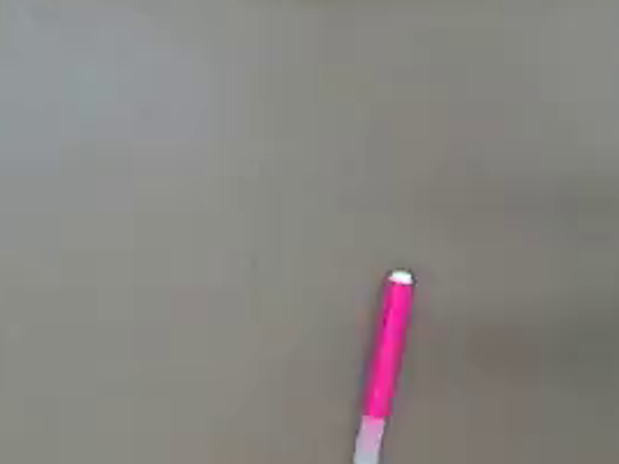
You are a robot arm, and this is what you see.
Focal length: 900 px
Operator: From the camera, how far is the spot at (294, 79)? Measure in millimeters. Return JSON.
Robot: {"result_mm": 570}
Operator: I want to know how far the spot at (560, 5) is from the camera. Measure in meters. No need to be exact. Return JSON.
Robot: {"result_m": 0.56}
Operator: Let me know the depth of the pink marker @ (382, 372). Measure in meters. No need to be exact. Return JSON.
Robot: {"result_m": 0.58}
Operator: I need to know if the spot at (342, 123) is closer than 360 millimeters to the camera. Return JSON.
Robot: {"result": false}
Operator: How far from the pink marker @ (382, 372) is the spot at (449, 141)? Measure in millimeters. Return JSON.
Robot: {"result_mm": 154}
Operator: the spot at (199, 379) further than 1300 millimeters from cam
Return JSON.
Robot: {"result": false}
